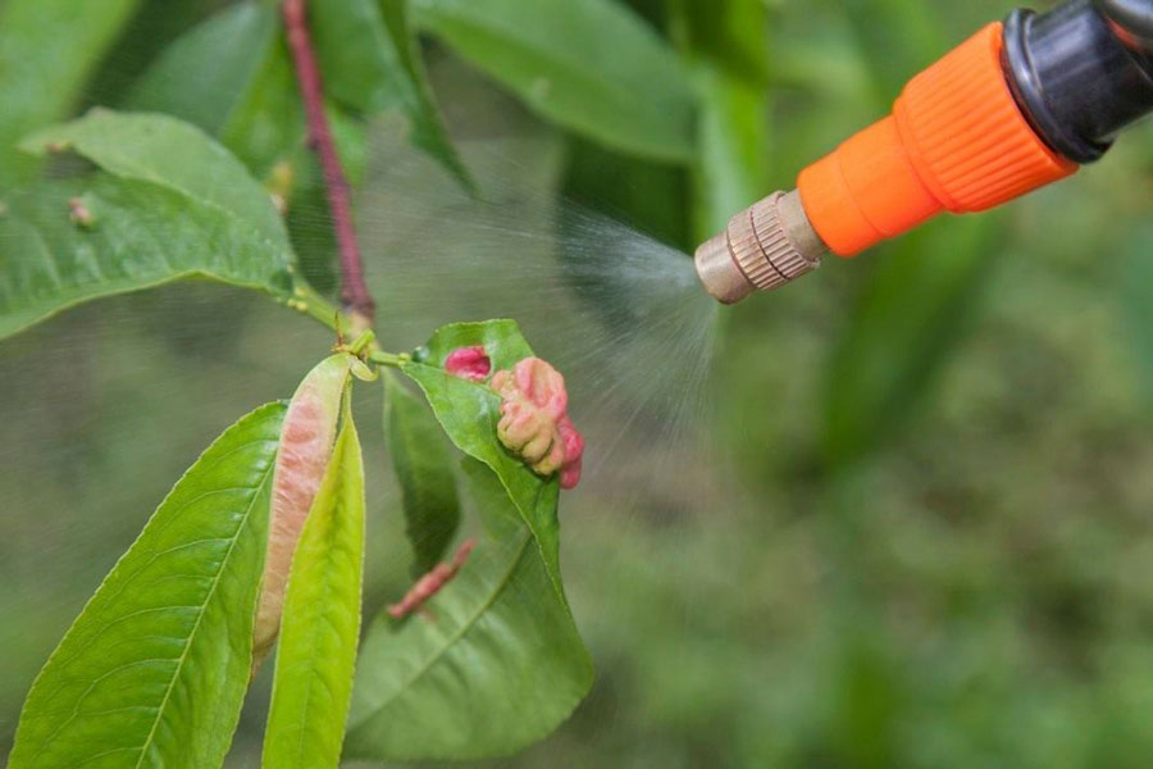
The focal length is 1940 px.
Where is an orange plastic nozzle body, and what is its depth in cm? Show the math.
Position in the image: (930, 153)
Endpoints: (812, 222), (1015, 104)
Apparent size = sqrt((1015 - 812)^2 + (222 - 104)^2) = 235 px
Real size ≈ 4.7 cm
Distance from the camera = focal length * real size / apparent size = 1940 * 4.7 / 235 = 38.8 cm
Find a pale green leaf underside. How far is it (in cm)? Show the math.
Position in the image: (473, 654)
Endpoints: (401, 759), (539, 554)
Apparent size = sqrt((539 - 401)^2 + (759 - 554)^2) = 247 px
Real size ≈ 5.2 cm
Distance from the camera = focal length * real size / apparent size = 1940 * 5.2 / 247 = 40.8 cm
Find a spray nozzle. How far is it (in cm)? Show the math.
Position in the image: (760, 249)
Endpoints: (702, 282), (809, 222)
Apparent size = sqrt((809 - 702)^2 + (282 - 222)^2) = 123 px
Real size ≈ 2.5 cm
Distance from the camera = focal length * real size / apparent size = 1940 * 2.5 / 123 = 39.4 cm
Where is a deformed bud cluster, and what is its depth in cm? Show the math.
Position in the image: (529, 412)
Endpoints: (473, 346), (579, 479)
Apparent size = sqrt((579 - 473)^2 + (479 - 346)^2) = 170 px
Real size ≈ 3.3 cm
Distance from the camera = focal length * real size / apparent size = 1940 * 3.3 / 170 = 37.7 cm
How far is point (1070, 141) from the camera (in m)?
0.379
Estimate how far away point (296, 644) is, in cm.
35.6
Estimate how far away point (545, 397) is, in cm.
38.3
